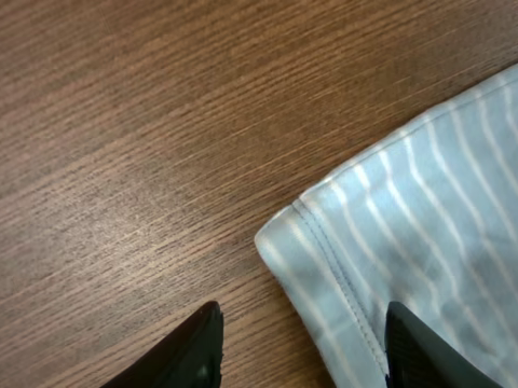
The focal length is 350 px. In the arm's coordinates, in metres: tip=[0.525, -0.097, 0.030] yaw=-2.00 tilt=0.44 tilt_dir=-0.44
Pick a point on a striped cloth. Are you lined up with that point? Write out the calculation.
Striped cloth: pixel (480, 221)
Going straight down, the gripper lands at: (304, 286)
Gap right in the picture ≈ 0.067 m
Gap up in the picture ≈ 0.023 m
Picture right, in the arm's axes = (cos(yaw), sin(yaw)) = (cos(-2.00), sin(-2.00)) = (-0.416, -0.909)
Picture up, in the arm's axes = (-sin(yaw), cos(yaw)) = (0.909, -0.416)
Move = gap right × picture right + gap up × picture up = 0.067 × (-0.416, -0.909) + 0.023 × (0.909, -0.416) = (-0.007, -0.070) m
Target = tip + move = (0.525, -0.097) + (-0.007, -0.070) = (0.518, -0.167) m
Length of the move = √((-0.007)² + (-0.070)²) = 0.070 m
Lined up (within 0.02 m)? 0.070 ≥ 0.02, so no
